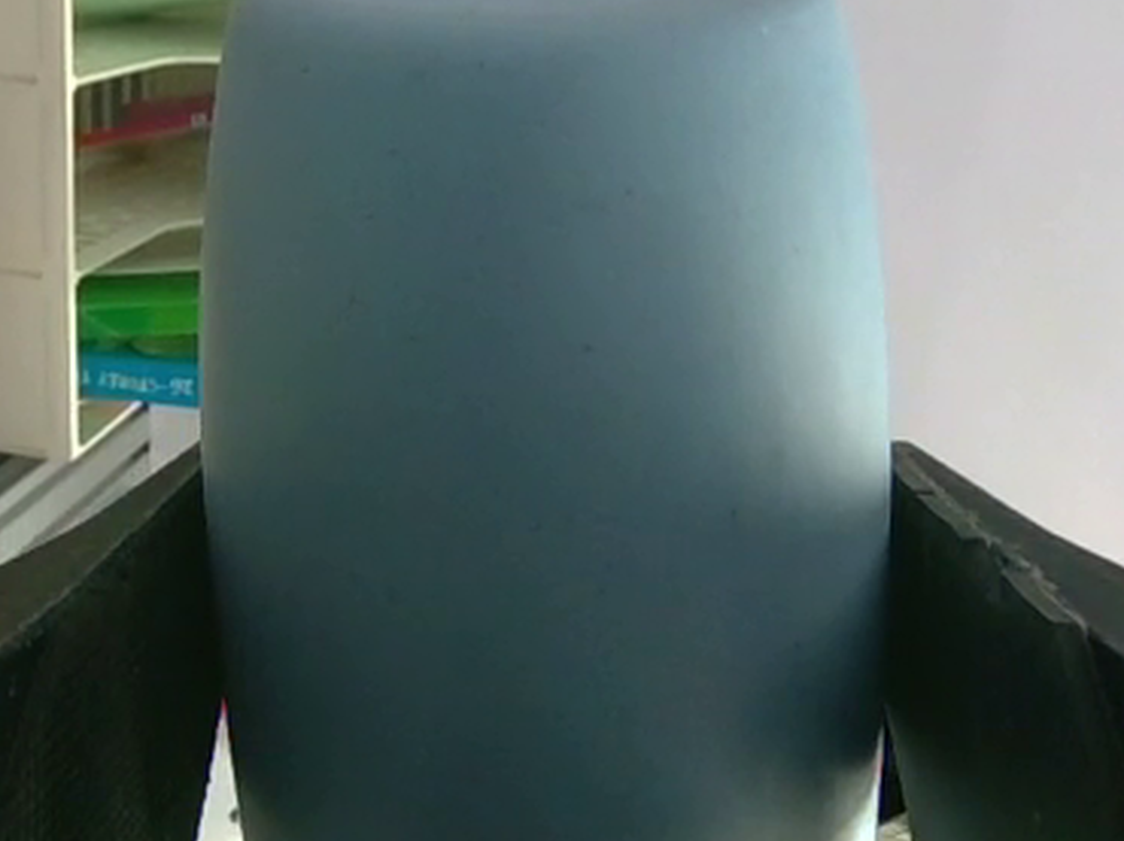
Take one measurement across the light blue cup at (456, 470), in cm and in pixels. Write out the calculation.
True size ≈ 6.3 cm
Edges: (208, 470), (888, 470)
Size in the image = 888 - 208 = 680 px
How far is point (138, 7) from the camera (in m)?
0.562
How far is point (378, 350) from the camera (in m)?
0.093
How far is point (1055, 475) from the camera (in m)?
0.733
